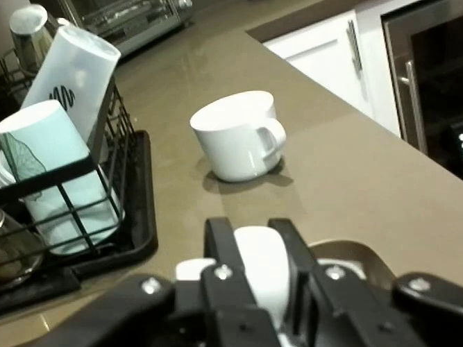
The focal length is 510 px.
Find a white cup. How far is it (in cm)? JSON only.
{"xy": [239, 131], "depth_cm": 51.0}
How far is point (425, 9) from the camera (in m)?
1.32
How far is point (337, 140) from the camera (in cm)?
55.3
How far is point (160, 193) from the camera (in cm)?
60.7
